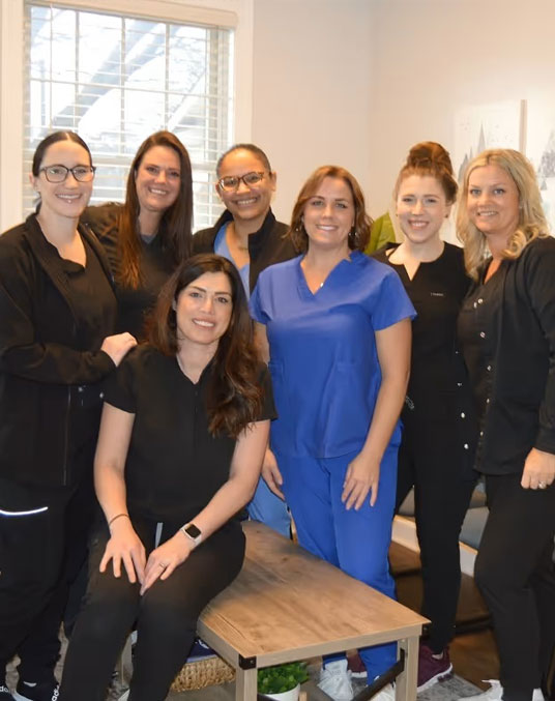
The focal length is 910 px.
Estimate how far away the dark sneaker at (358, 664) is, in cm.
274.4
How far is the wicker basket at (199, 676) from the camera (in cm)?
251.2
